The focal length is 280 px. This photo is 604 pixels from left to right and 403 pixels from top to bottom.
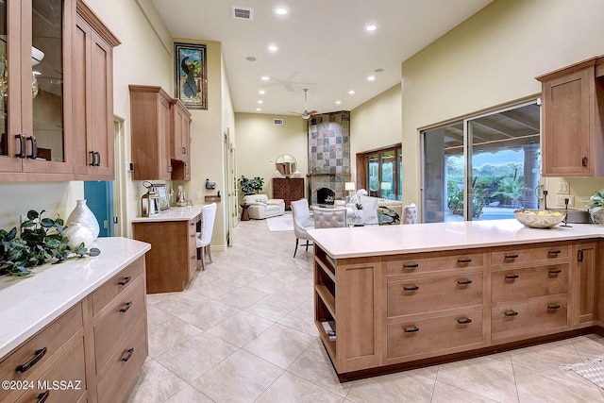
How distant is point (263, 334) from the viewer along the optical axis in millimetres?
2453

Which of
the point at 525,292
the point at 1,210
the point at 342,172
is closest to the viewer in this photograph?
the point at 1,210

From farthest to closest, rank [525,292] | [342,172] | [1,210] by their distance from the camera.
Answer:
[342,172]
[525,292]
[1,210]

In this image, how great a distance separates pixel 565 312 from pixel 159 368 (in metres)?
3.15

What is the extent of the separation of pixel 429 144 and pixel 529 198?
6.79 ft

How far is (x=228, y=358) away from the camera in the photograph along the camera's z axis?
212 cm

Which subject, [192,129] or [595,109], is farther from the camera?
[192,129]

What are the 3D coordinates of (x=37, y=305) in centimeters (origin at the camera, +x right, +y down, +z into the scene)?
(-99, 39, 103)

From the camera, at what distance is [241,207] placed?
9.93m

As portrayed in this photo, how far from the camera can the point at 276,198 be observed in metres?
11.1

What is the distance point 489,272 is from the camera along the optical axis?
200 centimetres

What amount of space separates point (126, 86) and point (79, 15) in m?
1.66

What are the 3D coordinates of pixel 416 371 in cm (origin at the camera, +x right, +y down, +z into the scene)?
(80, 119, 194)

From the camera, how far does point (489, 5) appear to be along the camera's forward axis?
12.4 feet

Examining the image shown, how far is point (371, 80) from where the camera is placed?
7.08 meters

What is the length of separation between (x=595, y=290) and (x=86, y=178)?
3.91 m

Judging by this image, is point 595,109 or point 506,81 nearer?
point 595,109

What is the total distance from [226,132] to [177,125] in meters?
1.81

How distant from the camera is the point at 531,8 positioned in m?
3.24

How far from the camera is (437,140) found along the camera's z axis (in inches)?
202

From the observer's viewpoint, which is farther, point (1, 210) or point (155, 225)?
point (155, 225)

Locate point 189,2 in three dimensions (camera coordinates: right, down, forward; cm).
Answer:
(-155, -274, 382)

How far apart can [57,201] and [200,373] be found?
5.18 feet
